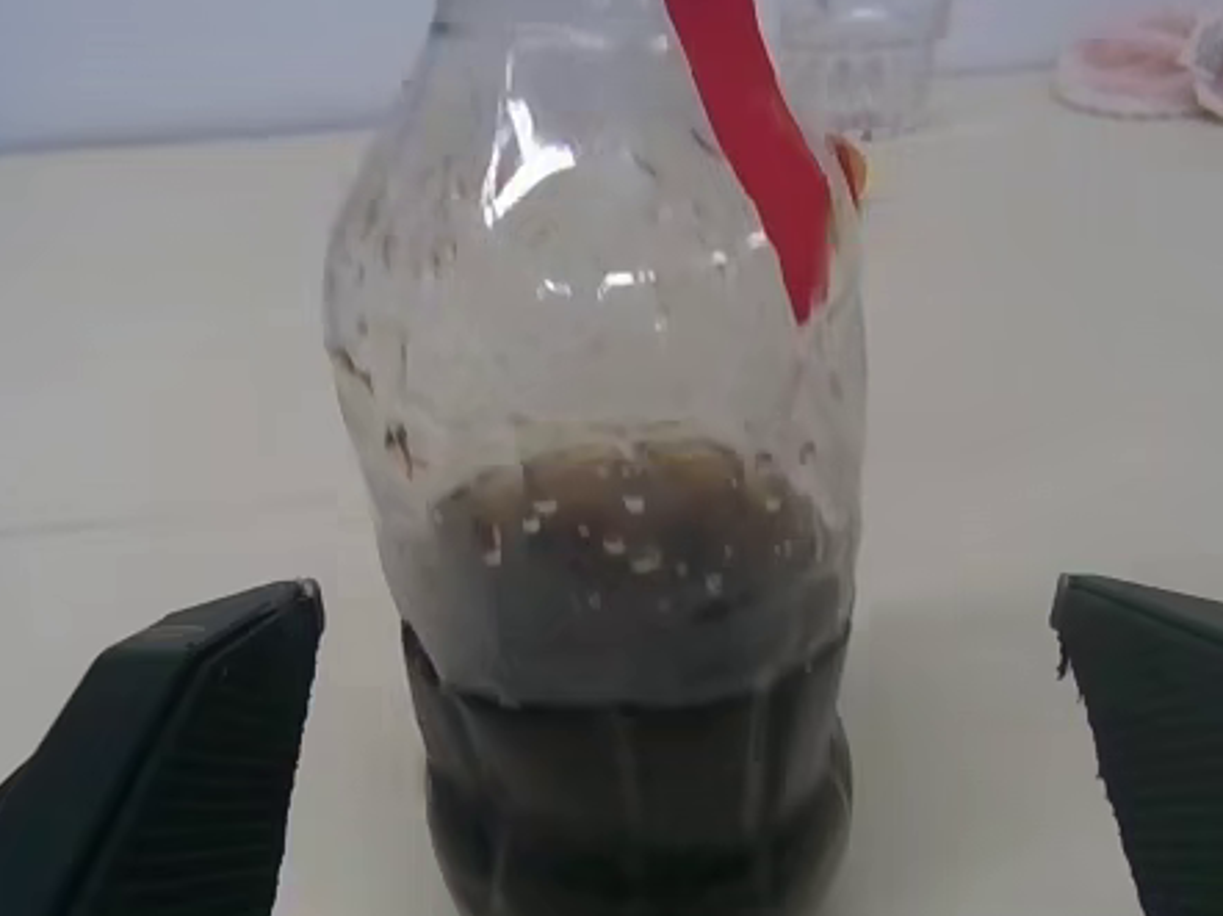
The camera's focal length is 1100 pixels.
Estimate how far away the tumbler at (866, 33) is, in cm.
51.6
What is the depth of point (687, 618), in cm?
12.1
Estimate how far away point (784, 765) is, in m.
0.14
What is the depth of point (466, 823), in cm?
14.6
